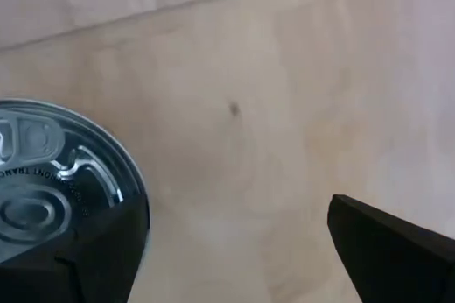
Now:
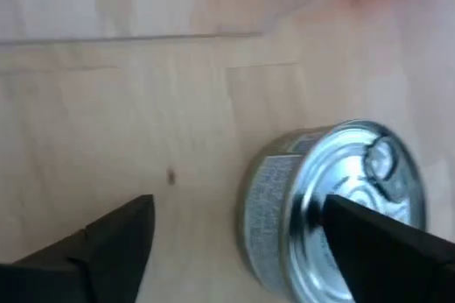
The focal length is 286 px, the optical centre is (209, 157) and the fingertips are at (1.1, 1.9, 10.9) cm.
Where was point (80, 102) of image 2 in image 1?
[163, 59]
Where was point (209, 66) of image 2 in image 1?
[259, 12]
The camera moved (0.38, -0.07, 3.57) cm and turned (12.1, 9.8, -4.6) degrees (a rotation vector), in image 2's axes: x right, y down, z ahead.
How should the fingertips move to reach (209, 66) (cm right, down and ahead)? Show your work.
In image 1: (259, 12)
Lens distortion: small
With the camera's turn undone = (259, 12) rotated by (-12.1, -9.8, 4.6) degrees = (216, 85)
Parallax in y = 85 - 66 = 19 px
Pixels from centre = 85 - 157 = -72 px
Depth = (focal length * move down - pixels from centre * move ahead) / parallax = (286 * (-0.07) - (-72) * 3.57) / 19 = (-20.02 - (-257.04)) / 19 = 237.02 / 19 = 12.5 cm
Right of the camera = (x - centre x) * depth / focal length = (209 - 209) * 12.5 / 286 = 0.0 cm
Down from the camera = (y - centre y) * depth / focal length = (66 - 157) * 12.5 / 286 = -4.0 cm
Offset = (right, down, depth) - fingertips = (0.0, -4.0, 12.5) - (1.1, 1.9, 10.9) = (-1.1, -5.9, 1.6) cm
Would closing now pinch that exact spot? no
